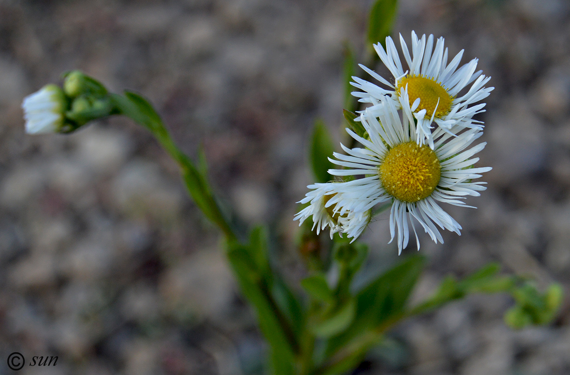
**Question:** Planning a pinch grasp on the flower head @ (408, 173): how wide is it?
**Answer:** approximately 0.6 inches

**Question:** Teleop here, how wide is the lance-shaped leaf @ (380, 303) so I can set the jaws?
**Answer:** approximately 0.3 inches

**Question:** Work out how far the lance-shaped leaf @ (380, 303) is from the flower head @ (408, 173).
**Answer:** approximately 1.3 inches

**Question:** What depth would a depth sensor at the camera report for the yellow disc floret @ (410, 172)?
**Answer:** approximately 2.4 inches

